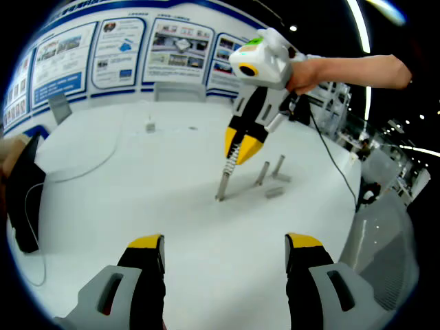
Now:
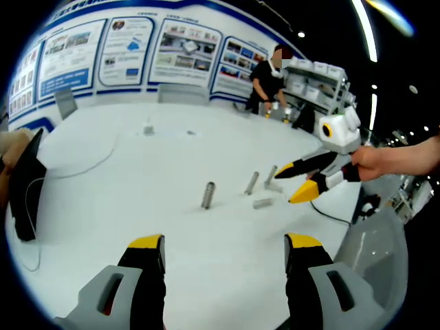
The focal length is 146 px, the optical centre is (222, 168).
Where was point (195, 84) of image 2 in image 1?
[189, 82]
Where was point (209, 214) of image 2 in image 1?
[224, 206]
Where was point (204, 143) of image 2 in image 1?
[207, 137]
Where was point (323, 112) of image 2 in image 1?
[318, 104]
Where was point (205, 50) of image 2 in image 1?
[198, 47]
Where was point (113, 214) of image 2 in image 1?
[122, 215]
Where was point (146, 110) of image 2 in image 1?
[144, 109]
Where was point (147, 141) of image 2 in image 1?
[149, 139]
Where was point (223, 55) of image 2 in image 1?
[215, 51]
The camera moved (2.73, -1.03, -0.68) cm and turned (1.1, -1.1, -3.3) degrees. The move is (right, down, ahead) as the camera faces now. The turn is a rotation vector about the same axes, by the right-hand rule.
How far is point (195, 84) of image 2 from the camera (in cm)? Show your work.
Same point in image 1: (189, 82)
Lens distortion: too large to triangulate
Depth: about 194.6 cm
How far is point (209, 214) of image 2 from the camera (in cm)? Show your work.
Same point in image 1: (224, 206)
Lens distortion: small
Without the rotation = (224, 206) rotated by (-1.1, 1.1, 3.3) degrees = (225, 209)
Shift in x = 225 - 209 = 16 px
Pixels from centre = 225 - 222 = 3 px
Depth = (focal length * move right - pixels from centre * move ahead) / shift = (146 * 2.73 - 3 * (-0.68)) / 16 = (398.58 - (-2.04)) / 16 = 400.62 / 16 = 25.0 cm
